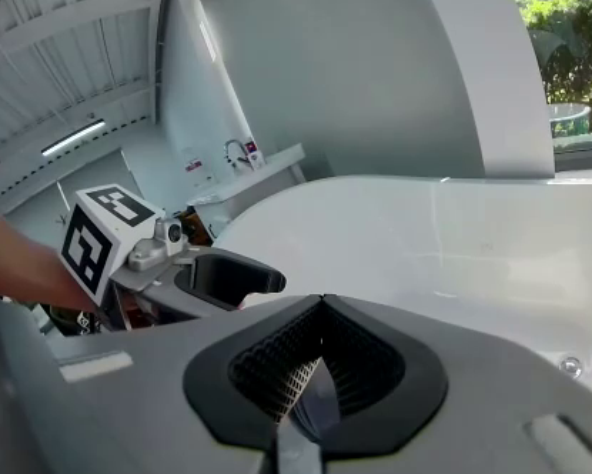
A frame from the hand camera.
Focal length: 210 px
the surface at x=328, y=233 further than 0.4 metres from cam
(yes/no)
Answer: Yes
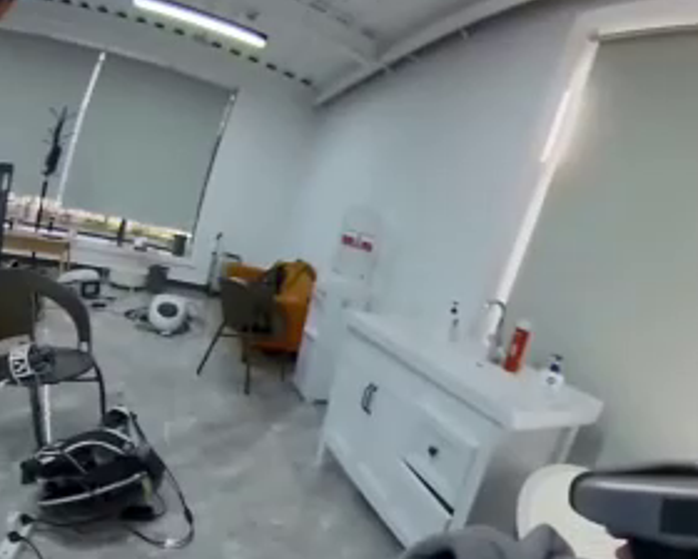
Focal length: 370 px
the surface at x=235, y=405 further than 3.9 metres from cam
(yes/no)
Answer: No
